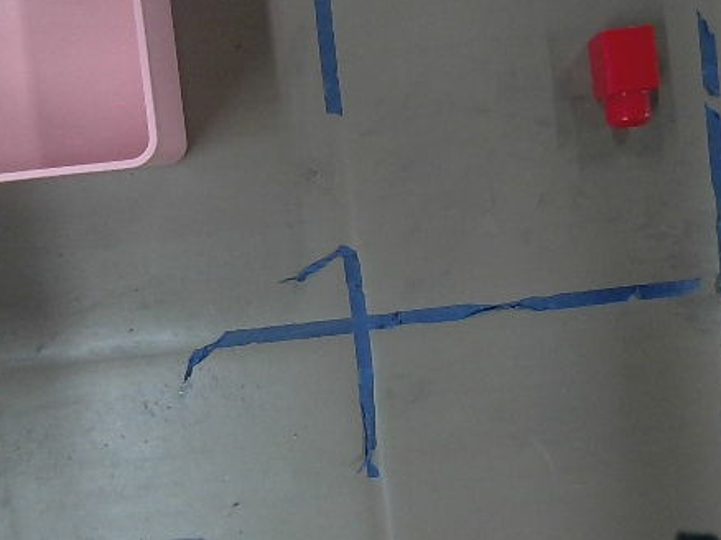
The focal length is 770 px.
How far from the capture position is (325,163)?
48.6 cm

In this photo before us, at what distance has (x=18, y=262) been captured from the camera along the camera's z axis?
0.49 metres

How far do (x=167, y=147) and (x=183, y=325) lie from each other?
12.8 centimetres

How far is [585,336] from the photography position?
49.1 centimetres

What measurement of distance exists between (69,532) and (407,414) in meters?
0.24

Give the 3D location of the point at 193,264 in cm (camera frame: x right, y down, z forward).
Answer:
(-10.7, -0.4, 49.3)

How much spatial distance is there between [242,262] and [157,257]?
0.06 m

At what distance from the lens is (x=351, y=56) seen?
48.1 cm

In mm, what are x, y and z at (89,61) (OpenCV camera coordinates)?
(-168, -130, 482)

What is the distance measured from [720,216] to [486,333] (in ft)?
0.55

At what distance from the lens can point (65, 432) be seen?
50.3 centimetres

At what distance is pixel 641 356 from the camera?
1.614 ft

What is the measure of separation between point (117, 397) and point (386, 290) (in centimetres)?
18.8

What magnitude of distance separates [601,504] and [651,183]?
0.695ft

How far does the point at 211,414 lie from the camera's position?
500 millimetres

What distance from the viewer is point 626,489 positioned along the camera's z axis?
49.9cm

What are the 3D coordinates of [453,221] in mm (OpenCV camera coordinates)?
(59, -31, 488)

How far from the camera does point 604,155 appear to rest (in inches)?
19.00
